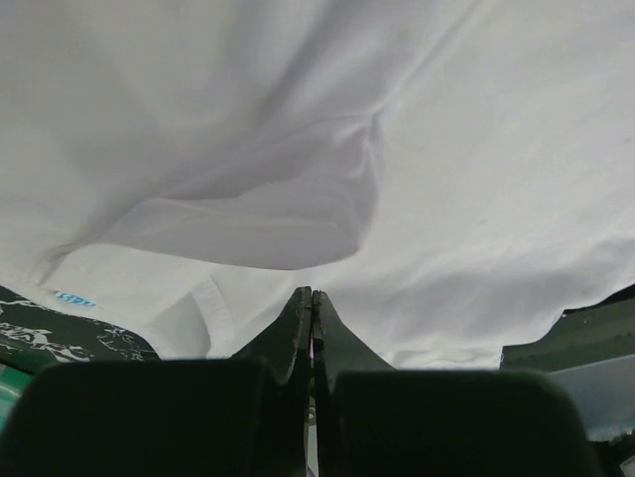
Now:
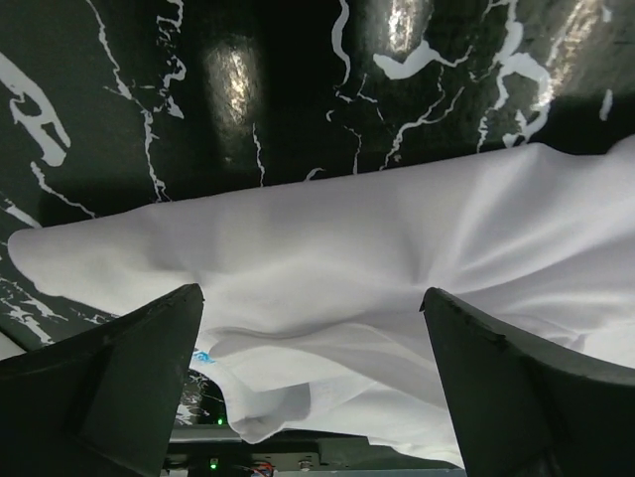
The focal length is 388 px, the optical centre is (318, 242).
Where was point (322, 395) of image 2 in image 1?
[217, 312]
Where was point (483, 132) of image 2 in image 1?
out of view
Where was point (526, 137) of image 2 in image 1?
out of view
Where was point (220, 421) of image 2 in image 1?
hidden
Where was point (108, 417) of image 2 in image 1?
on the gripper
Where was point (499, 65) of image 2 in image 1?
out of view
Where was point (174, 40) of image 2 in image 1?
out of view
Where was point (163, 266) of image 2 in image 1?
out of view
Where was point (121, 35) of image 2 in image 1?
out of view
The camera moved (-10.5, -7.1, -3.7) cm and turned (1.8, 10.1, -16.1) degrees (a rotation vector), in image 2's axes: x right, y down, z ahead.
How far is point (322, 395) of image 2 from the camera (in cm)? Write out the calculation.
Same point in image 1: (217, 312)
Lens distortion: small
Corrected for the turn = (217, 312) rotated by (-1.8, -10.1, 16.1) degrees = (121, 287)
Shift in x = 121 − 322 = -201 px
Pixels from centre = 121 − 318 = -197 px
Depth = (focal length × move right − pixels from centre × move ahead) / shift = (388 × (-10.5) − (-197) × (-3.7)) / (-201) = (-4074 − 728.9) / (-201) = -4802.9 / (-201) = 23.9 cm
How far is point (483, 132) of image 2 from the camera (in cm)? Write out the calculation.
Same point in image 1: out of view, so can't triangulate
Depth by eye ≈ 11.8 cm
